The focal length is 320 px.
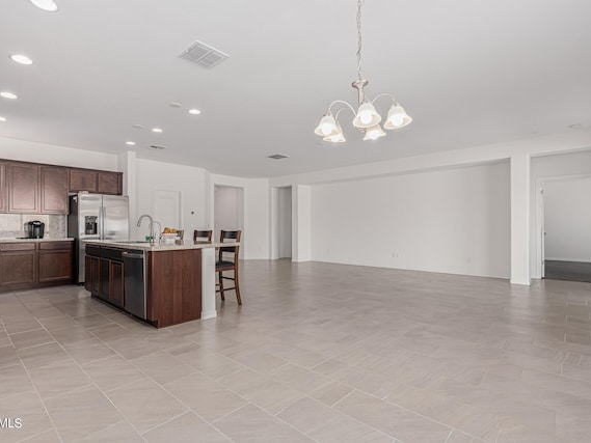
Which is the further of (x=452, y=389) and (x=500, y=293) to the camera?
(x=500, y=293)

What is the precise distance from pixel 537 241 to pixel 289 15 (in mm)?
7176

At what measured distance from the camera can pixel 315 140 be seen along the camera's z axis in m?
6.16

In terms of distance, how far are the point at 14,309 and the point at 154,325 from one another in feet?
7.53

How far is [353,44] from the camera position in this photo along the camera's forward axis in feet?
9.31

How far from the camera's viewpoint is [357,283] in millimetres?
6392

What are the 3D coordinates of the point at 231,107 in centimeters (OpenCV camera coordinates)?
(-87, -153, 431)

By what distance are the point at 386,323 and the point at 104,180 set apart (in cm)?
614

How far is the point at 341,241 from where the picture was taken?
31.7 feet

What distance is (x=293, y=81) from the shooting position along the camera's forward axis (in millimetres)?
3549

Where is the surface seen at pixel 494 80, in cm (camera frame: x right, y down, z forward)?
(219, -155, 367)

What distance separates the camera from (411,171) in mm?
7822

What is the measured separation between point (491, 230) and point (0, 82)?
8.54 metres

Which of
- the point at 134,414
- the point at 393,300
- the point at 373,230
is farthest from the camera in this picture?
the point at 373,230

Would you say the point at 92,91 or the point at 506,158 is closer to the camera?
the point at 92,91

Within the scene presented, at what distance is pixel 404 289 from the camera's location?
580cm

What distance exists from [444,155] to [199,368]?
660cm

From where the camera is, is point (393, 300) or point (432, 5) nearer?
point (432, 5)

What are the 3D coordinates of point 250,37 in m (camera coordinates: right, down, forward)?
(-0.38, -1.54, 2.70)

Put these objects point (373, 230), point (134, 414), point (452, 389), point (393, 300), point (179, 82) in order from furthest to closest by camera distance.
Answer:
point (373, 230) > point (393, 300) > point (179, 82) > point (452, 389) > point (134, 414)

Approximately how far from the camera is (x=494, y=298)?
5.17 metres

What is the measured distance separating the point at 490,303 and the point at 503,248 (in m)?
2.76

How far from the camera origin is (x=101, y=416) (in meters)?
1.86
